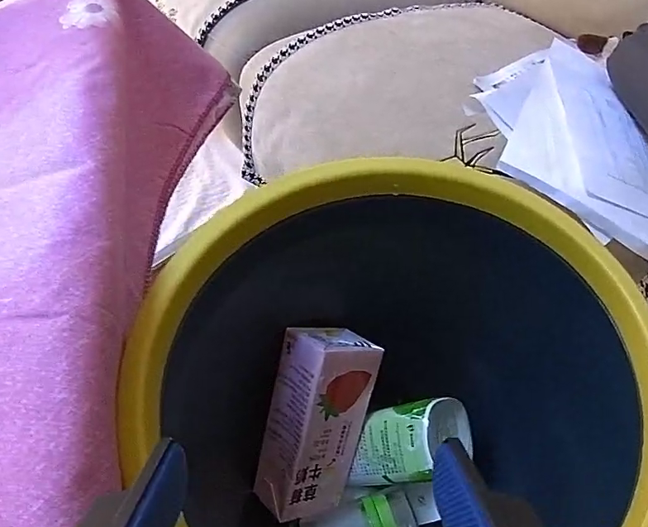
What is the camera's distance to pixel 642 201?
0.408m

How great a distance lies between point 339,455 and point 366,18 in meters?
0.673

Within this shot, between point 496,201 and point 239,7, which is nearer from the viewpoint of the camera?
point 496,201

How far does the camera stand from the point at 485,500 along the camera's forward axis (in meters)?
0.087

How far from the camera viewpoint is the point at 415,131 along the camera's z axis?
576 mm

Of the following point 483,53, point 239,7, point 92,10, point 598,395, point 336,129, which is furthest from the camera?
point 239,7

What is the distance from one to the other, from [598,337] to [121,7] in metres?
0.323

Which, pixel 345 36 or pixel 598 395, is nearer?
pixel 598 395

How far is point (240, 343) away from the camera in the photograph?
10.80 inches

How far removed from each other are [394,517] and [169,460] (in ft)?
0.786

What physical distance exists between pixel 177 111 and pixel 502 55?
0.556 m

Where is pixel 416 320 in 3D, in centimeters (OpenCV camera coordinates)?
(5.6, 3.4, 30.6)

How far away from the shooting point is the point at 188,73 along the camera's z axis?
32.6 centimetres

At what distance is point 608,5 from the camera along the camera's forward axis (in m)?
0.698

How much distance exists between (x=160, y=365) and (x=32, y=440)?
2.95 inches

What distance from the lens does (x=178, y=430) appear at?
203 mm

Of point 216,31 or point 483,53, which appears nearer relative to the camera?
point 483,53

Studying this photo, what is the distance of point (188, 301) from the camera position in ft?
0.697

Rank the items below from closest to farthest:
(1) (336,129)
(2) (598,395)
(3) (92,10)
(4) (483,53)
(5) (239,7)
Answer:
1. (2) (598,395)
2. (3) (92,10)
3. (1) (336,129)
4. (4) (483,53)
5. (5) (239,7)

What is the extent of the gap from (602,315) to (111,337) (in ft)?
0.694

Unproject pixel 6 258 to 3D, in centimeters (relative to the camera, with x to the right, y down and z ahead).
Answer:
(-11.7, -0.5, 16.2)

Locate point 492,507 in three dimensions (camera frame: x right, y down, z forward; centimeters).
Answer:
(3.2, 4.5, 8.4)

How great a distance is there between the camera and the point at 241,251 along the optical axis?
23.5cm
